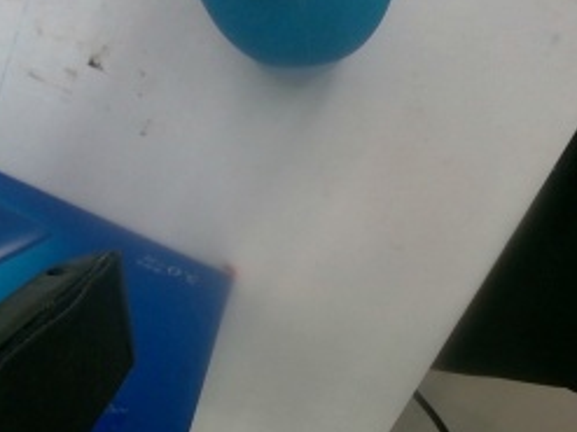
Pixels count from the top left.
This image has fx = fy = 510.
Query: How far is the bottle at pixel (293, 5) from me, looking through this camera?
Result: 17.6cm.
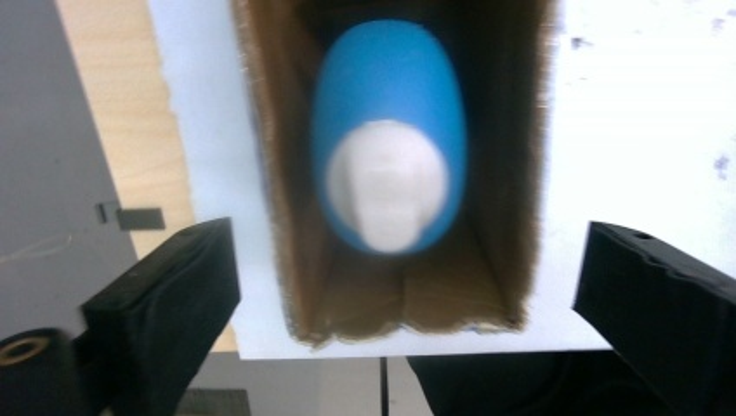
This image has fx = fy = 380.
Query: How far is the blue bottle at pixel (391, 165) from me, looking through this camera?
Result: 9.5cm.
